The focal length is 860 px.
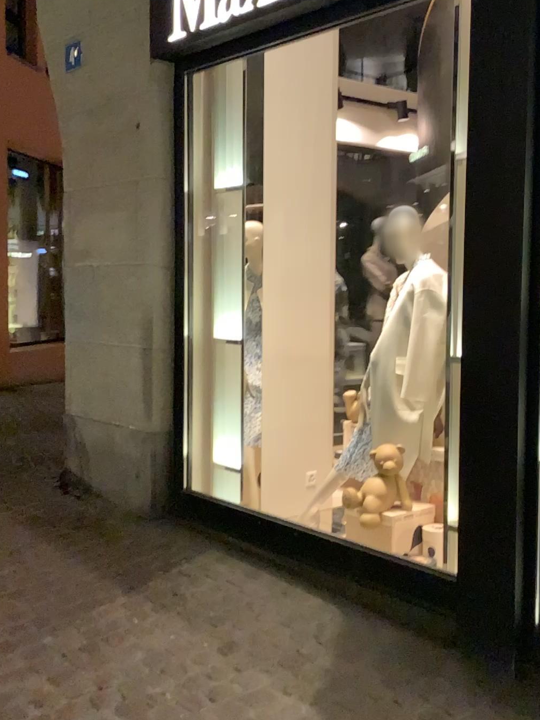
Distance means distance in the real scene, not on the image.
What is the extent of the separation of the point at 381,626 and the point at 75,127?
2.91 metres

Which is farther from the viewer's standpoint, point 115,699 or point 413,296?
point 413,296

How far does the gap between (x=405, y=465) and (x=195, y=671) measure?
5.24ft

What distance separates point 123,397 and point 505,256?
232cm

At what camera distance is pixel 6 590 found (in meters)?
3.56

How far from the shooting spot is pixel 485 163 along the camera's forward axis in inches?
112

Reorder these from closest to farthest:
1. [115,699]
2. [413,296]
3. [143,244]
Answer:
[115,699]
[413,296]
[143,244]

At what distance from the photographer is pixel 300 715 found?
8.69 feet

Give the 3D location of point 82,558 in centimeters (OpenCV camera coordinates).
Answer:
(-84, 89, 395)

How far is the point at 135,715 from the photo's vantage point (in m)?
2.63

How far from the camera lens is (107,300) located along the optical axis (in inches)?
176

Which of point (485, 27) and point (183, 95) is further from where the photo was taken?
point (183, 95)

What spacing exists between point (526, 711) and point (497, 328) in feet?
4.01

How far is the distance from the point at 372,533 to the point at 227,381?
1325 millimetres

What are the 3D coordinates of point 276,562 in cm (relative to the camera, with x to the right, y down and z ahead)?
(3, 92, 392)

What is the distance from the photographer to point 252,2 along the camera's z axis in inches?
144

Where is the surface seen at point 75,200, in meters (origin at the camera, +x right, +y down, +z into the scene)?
(-1.02, -0.84, 4.50)

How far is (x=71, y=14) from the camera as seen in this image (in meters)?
4.49

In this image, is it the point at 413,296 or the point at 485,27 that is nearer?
the point at 485,27

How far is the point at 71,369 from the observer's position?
179 inches

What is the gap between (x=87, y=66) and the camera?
4459 mm

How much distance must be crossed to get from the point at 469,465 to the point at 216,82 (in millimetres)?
2687

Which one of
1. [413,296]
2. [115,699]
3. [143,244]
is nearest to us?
[115,699]
